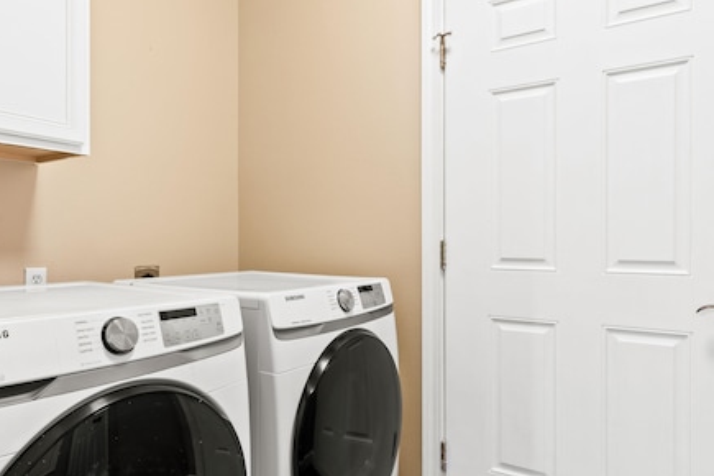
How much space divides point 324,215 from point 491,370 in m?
0.90

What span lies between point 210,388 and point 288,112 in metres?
1.51

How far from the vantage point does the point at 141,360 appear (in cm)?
97

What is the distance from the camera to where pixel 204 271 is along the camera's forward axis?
2.29 m

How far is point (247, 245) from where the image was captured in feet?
8.07

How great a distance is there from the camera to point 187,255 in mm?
2208

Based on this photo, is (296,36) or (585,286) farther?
(296,36)

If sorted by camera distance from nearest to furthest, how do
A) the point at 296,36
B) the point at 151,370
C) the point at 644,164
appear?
the point at 151,370
the point at 644,164
the point at 296,36

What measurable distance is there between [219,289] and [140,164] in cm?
79

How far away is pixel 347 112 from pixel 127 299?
1288 mm

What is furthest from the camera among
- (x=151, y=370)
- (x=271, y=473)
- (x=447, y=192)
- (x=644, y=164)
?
(x=447, y=192)

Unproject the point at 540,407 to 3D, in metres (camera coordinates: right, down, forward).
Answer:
(0.61, 0.56, 1.76)

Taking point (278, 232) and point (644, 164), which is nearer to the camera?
point (644, 164)

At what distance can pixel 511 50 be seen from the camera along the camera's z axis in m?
1.83

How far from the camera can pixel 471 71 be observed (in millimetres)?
1902

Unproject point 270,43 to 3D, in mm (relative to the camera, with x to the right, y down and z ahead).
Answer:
(-397, -876, 2405)

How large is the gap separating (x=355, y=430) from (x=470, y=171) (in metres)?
0.97

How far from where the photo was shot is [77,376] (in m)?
0.87

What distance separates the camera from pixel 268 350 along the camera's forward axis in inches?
51.6

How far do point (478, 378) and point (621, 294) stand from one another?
0.54 metres

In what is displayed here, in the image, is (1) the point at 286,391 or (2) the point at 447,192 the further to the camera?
(2) the point at 447,192

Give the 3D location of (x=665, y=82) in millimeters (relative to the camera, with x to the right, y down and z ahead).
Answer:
(893, -448, 1597)

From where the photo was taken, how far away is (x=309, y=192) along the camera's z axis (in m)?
2.26
